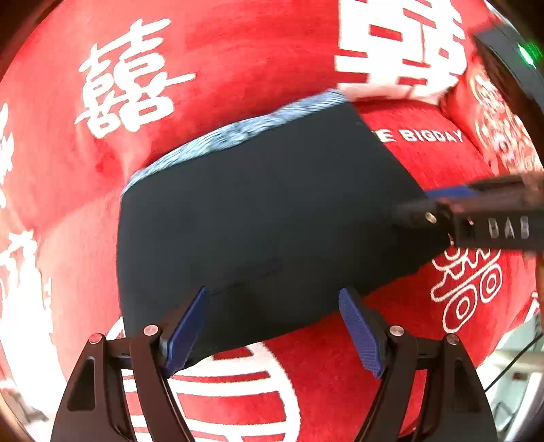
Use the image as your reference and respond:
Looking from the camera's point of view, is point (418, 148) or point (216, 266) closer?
point (216, 266)

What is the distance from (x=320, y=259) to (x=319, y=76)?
0.23 meters

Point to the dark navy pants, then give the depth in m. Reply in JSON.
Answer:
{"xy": [265, 218], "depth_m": 0.202}

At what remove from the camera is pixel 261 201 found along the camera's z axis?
0.21 m

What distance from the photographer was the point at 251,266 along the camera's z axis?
188 mm

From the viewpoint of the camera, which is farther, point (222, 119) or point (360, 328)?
point (222, 119)

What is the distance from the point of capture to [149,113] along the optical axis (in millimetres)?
189

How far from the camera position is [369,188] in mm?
205

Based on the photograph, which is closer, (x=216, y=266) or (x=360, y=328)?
(x=360, y=328)

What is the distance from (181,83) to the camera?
0.18 m

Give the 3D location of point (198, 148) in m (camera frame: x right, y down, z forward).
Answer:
(-0.094, -0.105, 0.236)

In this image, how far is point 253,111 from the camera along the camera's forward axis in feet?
0.77

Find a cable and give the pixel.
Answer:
[508, 366]

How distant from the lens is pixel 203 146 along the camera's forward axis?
236 millimetres

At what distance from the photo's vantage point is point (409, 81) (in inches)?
8.98

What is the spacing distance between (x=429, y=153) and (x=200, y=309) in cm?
38.1

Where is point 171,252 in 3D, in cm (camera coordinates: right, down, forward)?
(-10.4, 2.0, 19.7)

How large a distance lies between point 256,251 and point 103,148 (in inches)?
10.54

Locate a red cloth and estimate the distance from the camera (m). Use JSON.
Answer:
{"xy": [238, 68], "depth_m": 0.182}

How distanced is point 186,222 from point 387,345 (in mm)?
204
